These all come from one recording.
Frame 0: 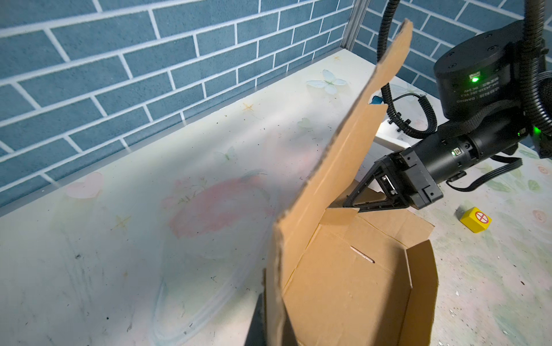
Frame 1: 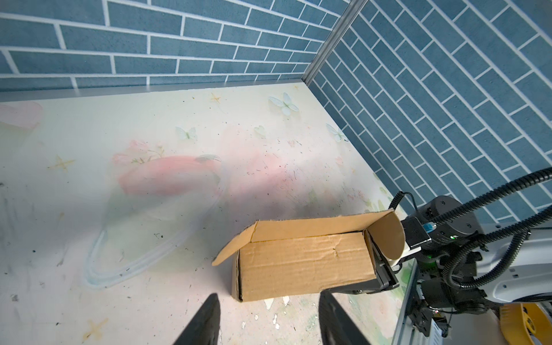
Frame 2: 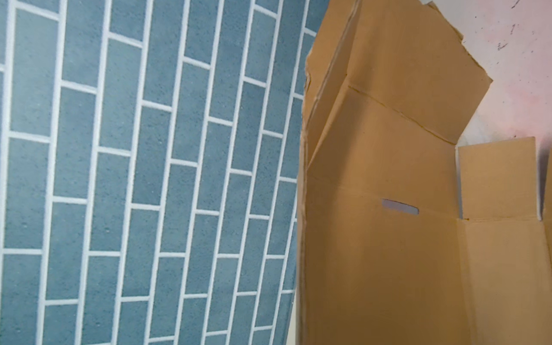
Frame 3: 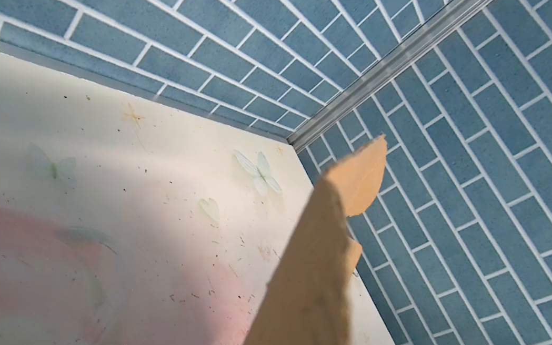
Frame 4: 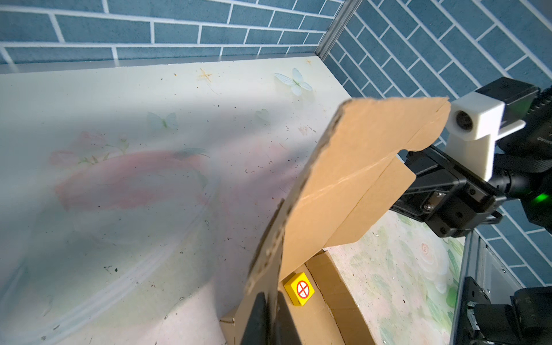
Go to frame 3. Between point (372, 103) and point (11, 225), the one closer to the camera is point (11, 225).
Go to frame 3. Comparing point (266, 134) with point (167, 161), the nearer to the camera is point (167, 161).
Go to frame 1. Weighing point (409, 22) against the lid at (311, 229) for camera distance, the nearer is the lid at (311, 229).
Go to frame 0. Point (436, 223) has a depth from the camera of 13.5 inches.
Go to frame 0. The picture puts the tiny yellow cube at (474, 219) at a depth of 13.0 inches.
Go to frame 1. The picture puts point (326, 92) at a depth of 32.9 inches.
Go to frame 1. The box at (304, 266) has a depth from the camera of 9.5 inches.
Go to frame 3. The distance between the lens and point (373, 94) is 32.9 inches.
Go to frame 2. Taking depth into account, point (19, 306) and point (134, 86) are 11.3 inches apart.
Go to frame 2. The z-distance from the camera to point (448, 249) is 6.8 inches.
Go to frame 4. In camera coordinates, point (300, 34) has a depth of 23.0 inches.
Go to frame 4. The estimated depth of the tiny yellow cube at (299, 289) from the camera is 10.5 inches.
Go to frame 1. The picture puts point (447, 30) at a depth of 21.6 inches.
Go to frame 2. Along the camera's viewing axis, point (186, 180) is 16.6 inches out.
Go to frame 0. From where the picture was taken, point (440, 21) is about 20.7 inches away.
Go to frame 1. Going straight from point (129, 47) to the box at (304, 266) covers 18.5 inches.
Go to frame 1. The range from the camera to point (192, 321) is 3.0 inches.
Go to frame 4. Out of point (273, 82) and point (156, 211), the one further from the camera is point (273, 82).
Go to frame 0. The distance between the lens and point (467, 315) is 10.6 inches.
